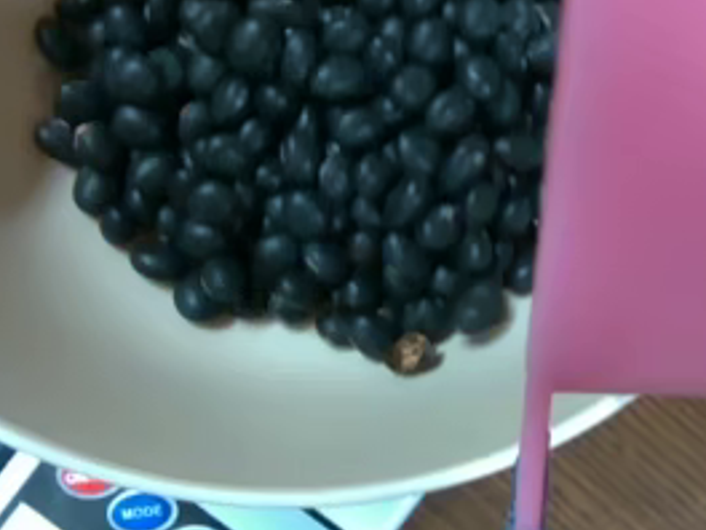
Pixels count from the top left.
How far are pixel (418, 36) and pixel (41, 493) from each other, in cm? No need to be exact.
13 centimeters
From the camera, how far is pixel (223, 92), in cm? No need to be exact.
18 centimeters
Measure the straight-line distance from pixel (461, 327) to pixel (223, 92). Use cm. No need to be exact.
6 centimeters
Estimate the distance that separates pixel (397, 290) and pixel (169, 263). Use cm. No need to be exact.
4 centimeters
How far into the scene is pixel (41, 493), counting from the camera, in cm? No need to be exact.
21 centimeters
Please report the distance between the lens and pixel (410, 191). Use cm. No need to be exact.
17 centimeters
